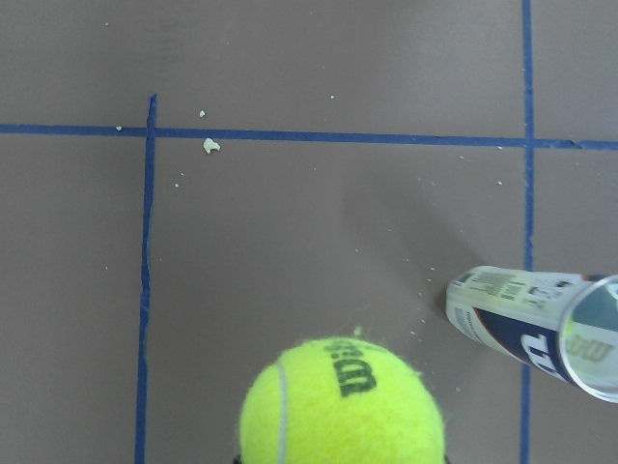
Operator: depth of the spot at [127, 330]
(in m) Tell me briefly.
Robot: The spot at [127, 330] sits about 0.453 metres away.
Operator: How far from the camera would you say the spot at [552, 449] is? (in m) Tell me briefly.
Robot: Looks like 0.474 metres.
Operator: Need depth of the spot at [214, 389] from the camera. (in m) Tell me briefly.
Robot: Its depth is about 0.456 metres.
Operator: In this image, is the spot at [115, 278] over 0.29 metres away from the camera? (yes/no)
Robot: yes
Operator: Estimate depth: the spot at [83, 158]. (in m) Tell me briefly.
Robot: Depth: 0.454 metres.
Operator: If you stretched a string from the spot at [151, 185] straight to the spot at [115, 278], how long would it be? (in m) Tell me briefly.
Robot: About 0.101 metres apart.
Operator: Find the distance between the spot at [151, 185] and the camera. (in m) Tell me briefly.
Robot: It's about 0.458 metres away.
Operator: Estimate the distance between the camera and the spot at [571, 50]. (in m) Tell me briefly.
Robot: About 0.485 metres.
